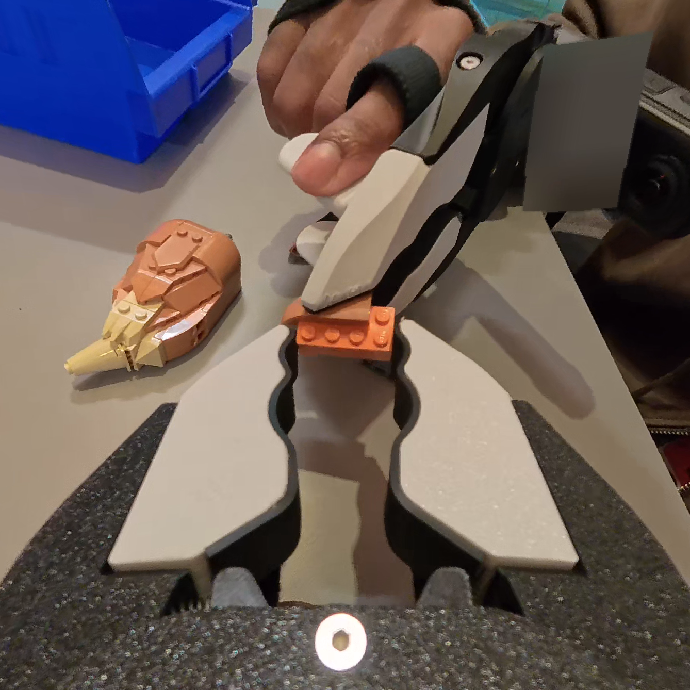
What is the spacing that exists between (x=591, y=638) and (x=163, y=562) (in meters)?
0.060

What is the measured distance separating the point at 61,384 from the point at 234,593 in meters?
0.167

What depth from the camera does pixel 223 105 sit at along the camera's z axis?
0.365 metres

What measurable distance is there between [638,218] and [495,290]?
11.2 cm

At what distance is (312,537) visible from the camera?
0.541 feet

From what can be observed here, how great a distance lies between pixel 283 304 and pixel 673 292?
25.9cm

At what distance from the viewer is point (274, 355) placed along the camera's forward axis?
110 millimetres

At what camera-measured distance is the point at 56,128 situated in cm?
27.6

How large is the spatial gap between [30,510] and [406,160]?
179mm

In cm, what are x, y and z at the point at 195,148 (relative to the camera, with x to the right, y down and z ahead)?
(-11.3, -14.7, 31.6)

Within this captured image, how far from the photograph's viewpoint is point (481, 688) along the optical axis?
0.045 m

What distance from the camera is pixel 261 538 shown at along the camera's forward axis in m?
0.068

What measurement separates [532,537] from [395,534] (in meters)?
0.023

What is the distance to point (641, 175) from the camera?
171mm

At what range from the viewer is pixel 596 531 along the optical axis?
0.065m

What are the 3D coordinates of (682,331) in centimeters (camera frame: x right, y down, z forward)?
(22.7, -0.9, 28.2)

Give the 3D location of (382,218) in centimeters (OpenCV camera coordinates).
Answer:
(1.1, -3.8, 12.9)

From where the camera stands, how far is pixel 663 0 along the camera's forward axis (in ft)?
0.953
